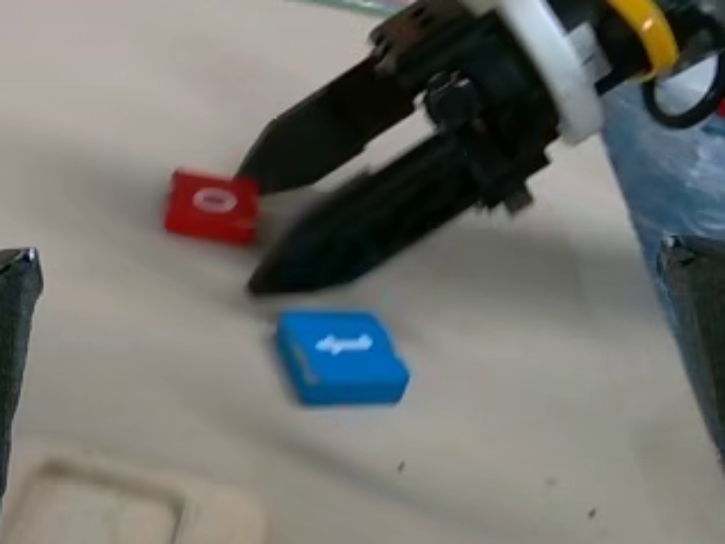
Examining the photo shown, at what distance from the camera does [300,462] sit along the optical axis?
22.6 centimetres

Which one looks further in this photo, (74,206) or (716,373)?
(74,206)

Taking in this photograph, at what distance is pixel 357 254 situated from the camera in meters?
0.277

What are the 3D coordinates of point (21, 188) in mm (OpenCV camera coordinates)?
(-114, -28, 292)

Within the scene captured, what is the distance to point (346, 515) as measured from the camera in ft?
0.707

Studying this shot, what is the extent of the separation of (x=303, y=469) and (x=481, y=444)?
54 mm

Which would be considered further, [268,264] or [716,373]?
[268,264]

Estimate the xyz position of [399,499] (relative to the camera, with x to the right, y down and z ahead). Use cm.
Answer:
(0.9, 5.6, 22.5)

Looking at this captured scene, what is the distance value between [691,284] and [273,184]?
23.2cm

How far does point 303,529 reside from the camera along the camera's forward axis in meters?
0.208

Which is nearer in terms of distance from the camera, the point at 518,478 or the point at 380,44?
the point at 518,478

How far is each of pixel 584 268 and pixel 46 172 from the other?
0.205 m

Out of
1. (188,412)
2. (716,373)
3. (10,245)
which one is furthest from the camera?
(10,245)

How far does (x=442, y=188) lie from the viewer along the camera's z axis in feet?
0.899

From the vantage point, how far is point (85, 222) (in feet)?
0.938

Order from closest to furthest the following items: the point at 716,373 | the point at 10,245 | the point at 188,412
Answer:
the point at 716,373, the point at 188,412, the point at 10,245

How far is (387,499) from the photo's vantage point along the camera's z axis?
0.224 meters

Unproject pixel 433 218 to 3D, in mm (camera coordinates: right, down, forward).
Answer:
(21, -17, 279)

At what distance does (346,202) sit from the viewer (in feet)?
0.900

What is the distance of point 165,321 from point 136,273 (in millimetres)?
24

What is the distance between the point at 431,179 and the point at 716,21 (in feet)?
0.311

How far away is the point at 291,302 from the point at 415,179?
5.4 cm

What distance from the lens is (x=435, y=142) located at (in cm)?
27.0
